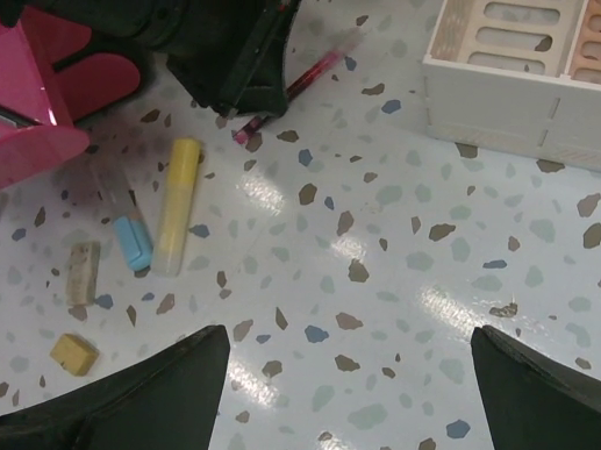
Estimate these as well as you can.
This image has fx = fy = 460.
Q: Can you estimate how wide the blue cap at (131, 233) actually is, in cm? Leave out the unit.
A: 2.3
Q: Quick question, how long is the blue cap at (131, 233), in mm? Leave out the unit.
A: 47
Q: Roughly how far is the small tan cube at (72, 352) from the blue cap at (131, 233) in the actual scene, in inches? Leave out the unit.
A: 4.3
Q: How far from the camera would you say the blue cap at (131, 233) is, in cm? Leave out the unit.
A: 37.9
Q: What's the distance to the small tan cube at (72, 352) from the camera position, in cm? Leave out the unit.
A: 37.0
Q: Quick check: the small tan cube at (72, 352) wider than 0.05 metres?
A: No.
